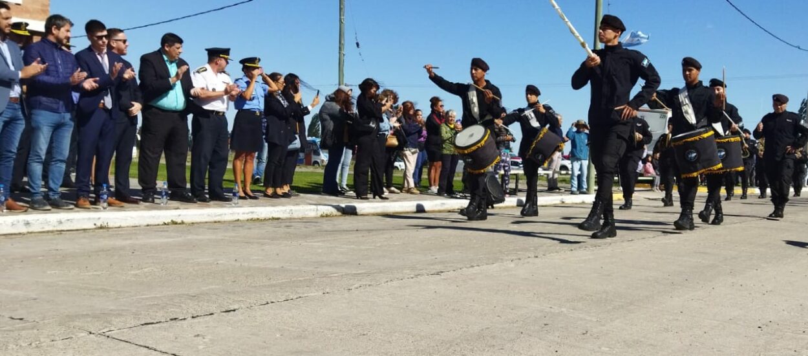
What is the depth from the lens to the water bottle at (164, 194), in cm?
1046.9
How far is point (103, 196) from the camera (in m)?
9.594
